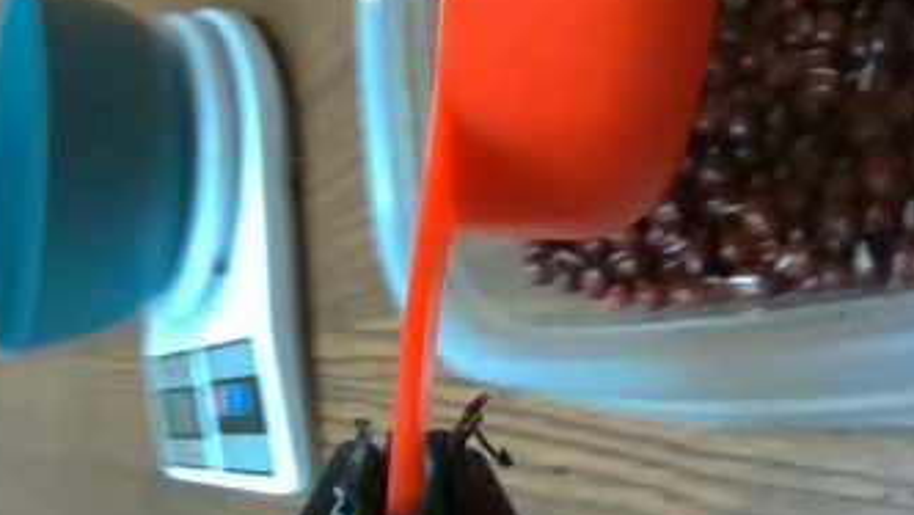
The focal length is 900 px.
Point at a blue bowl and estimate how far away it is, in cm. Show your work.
Pixel: (92, 111)
Edges: (76, 336), (97, 1)
Size in the image = √((97 - 76)² + (336 - 1)²) = 336 px
Actual size ≈ 13.7 cm
Distance = focal length · actual size / size in the image = 900 · 13.7 / 336 = 36.7 cm
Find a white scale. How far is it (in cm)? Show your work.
Pixel: (227, 386)
Edges: (205, 11), (231, 484)
Size in the image = √((231 - 205)² + (484 - 11)²) = 474 px
Actual size ≈ 20.8 cm
Distance = focal length · actual size / size in the image = 900 · 20.8 / 474 = 39.5 cm
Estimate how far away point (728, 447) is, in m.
0.195
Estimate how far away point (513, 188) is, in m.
0.100
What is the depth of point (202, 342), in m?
0.405
